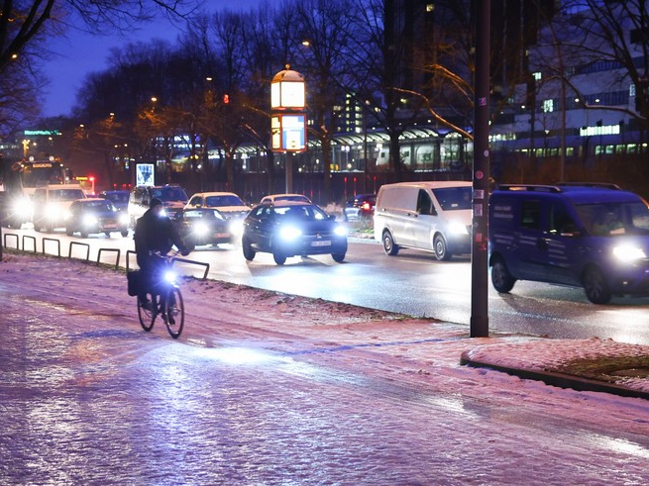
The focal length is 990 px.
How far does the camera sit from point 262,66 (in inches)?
2740

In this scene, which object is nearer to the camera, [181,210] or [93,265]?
[93,265]

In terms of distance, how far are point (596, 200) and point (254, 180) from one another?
2310 inches

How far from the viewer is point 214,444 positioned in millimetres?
7150

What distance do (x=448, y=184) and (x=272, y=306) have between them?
36.6 feet

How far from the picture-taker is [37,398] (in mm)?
8932

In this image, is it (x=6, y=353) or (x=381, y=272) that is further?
(x=381, y=272)

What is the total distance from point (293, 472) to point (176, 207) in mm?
34430

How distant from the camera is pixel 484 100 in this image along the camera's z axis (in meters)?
11.7

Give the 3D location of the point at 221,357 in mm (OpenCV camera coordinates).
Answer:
(-1158, 1292, 11085)

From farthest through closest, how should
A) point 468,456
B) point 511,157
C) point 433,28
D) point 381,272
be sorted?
point 511,157 → point 433,28 → point 381,272 → point 468,456

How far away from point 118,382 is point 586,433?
454cm

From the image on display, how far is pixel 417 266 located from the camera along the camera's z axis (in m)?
23.6

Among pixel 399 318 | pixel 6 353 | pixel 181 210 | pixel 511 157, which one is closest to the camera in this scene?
pixel 6 353

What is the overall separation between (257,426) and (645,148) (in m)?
46.6

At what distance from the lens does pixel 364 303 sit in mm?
16553

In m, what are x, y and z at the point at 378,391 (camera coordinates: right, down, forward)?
(0.49, 1.37, 9.12)

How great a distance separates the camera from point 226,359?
10.9 m

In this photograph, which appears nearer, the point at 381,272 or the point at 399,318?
the point at 399,318

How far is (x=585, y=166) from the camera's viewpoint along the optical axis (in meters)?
47.5

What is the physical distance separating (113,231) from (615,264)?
2827 centimetres

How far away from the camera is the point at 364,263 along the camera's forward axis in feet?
80.9

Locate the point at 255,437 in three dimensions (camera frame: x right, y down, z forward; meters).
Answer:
(-0.52, 1.46, 7.36)
